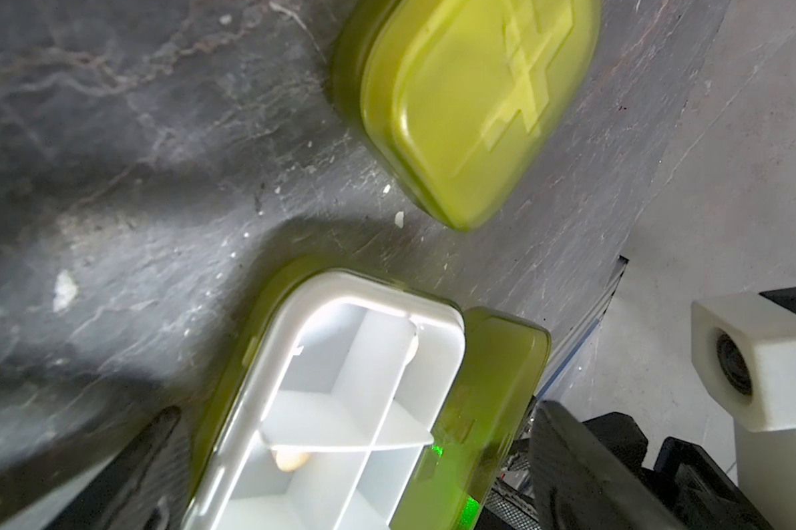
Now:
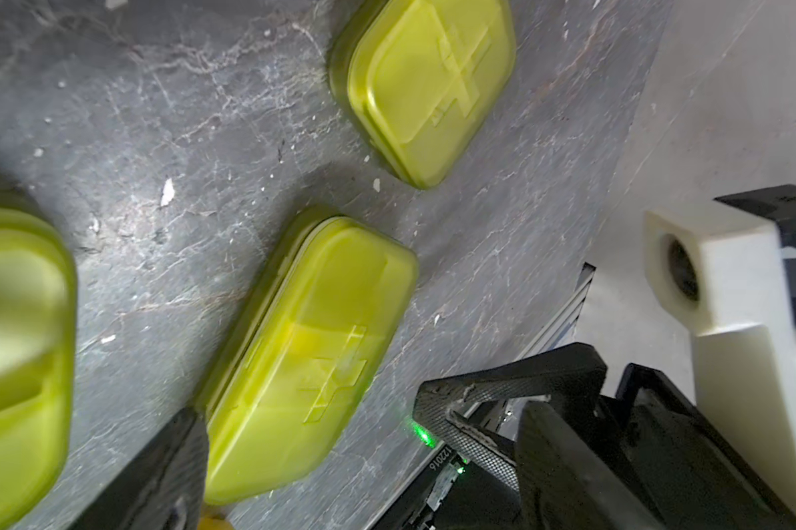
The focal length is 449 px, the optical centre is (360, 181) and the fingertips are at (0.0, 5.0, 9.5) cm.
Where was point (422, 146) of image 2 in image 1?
[470, 179]
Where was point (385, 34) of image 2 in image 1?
[425, 18]
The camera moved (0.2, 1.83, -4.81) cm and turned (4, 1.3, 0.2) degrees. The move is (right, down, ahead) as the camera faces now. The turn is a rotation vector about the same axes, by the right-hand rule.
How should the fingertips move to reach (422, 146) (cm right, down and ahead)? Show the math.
In image 1: (470, 179)
Lens distortion: small
Without the rotation = (470, 179) rotated by (-4, -1.3, -0.2) degrees = (460, 210)
Parallax in y = 210 - 146 = 64 px
Pixels from centre = 210 - 181 = 29 px
Depth = (focal length * move down - pixels from centre * move ahead) / parallax = (449 * 1.83 - 29 * (-4.81)) / 64 = (821.67 - (-139.49)) / 64 = 961.16 / 64 = 15.0 cm
Right of the camera = (x - centre x) * depth / focal length = (422 - 360) * 15.0 / 449 = 2.1 cm
Down from the camera = (y - centre y) * depth / focal length = (146 - 181) * 15.0 / 449 = -1.2 cm
Offset = (right, down, depth) - fingertips = (2.1, -1.2, 15.0) - (0.0, 5.0, 9.5) = (2.1, -6.2, 5.5) cm
Between the fingers? no
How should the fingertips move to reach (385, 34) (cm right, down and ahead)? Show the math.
In image 1: (425, 18)
Lens distortion: small
Without the rotation = (425, 18) rotated by (-4, -1.3, -0.2) degrees = (413, 53)
Parallax in x = 413 - 385 = 28 px
Pixels from centre = 413 - 360 = 53 px
Depth = (focal length * move right - pixels from centre * move ahead) / parallax = (449 * 0.2 - 53 * (-4.81)) / 28 = (89.8 - (-254.93)) / 28 = 344.73 / 28 = 12.3 cm
Right of the camera: about 0.7 cm
Down from the camera: about -3.8 cm
Offset = (right, down, depth) - fingertips = (0.7, -3.8, 12.3) - (0.0, 5.0, 9.5) = (0.7, -8.8, 2.8) cm
Between the fingers? no
